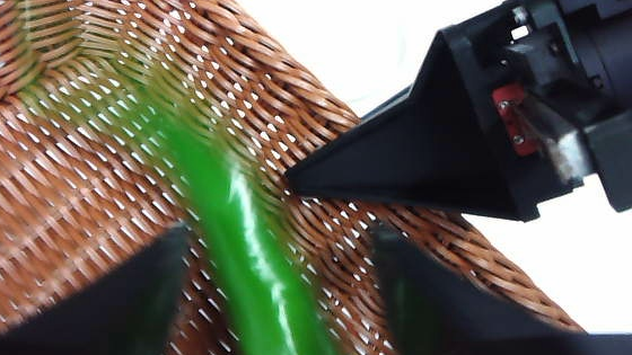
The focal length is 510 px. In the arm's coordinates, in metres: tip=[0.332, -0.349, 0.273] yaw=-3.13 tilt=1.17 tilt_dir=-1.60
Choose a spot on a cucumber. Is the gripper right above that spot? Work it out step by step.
Cucumber: at (238, 248)
Going straight down, the gripper lands: below the picture
Offset right in the picture ~ -0.009 m
Offset up in the picture ~ 0.056 m
Picture right, in the arm's axes = (cos(yaw), sin(yaw)) = (cos(-3.13), sin(-3.13)) = (-1.000, -0.012)
Picture up, in the arm's axes = (-sin(yaw), cos(yaw)) = (0.012, -1.000)
Move = offset right * picture right + offset up * picture up = -0.009 * (-1.000, -0.012) + 0.056 * (0.012, -1.000) = (0.010, -0.056) m
Target = tip + move = (0.332, -0.349) + (0.010, -0.056) = (0.342, -0.405) m
Distance to move = sqrt(0.010**2 + (-0.056)**2) = 0.057 m
Lined up (within 0.02 m)? 0.057 >= 0.02, so no
